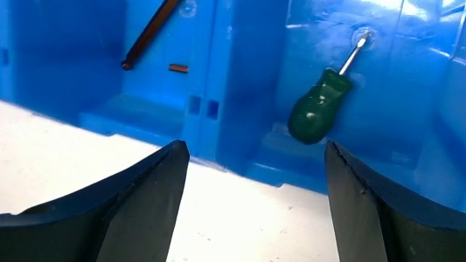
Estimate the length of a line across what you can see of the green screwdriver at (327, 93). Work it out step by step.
Actual size ≈ 9.9 cm
Endpoints: (297, 140), (369, 32)
Size in pixels = √((369 − 297)² + (140 − 32)²) = 130 px
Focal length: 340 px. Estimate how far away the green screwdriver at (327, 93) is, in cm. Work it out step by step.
Distance from the camera = focal length × actual size / size in pixels = 340 × 9.9 / 130 = 25.9 cm
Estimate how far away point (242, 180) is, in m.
0.323
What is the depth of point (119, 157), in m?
0.358
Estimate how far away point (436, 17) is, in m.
0.244
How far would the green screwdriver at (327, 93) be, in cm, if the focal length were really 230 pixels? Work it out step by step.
Distance from the camera = focal length × actual size / size in pixels = 230 × 9.9 / 130 = 17.5 cm
